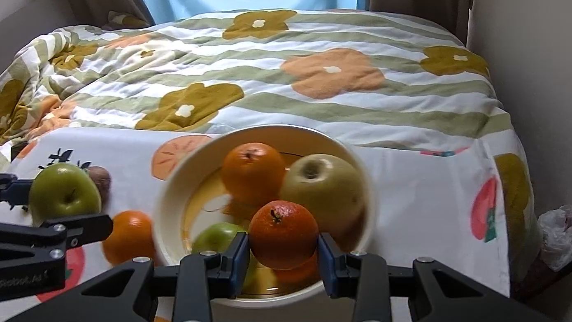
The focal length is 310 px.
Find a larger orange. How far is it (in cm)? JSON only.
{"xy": [252, 173], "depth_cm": 26.5}
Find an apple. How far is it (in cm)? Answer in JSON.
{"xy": [62, 190], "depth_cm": 15.2}
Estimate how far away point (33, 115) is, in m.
0.838
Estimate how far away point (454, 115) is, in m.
0.615
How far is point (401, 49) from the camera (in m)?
0.874
